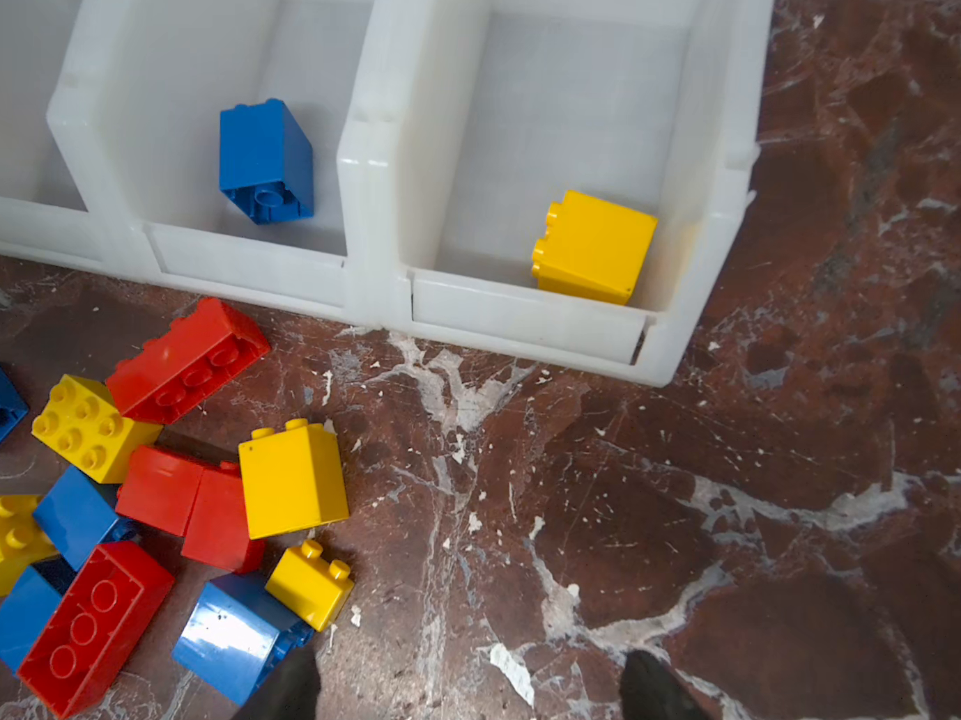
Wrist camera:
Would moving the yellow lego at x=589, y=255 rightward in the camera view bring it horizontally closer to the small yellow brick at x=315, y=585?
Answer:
no
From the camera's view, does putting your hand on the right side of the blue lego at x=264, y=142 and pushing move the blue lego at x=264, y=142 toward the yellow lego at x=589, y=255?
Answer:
no
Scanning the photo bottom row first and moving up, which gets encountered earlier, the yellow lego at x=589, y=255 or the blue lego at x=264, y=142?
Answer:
the yellow lego
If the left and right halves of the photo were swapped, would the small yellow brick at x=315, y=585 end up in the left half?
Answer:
no
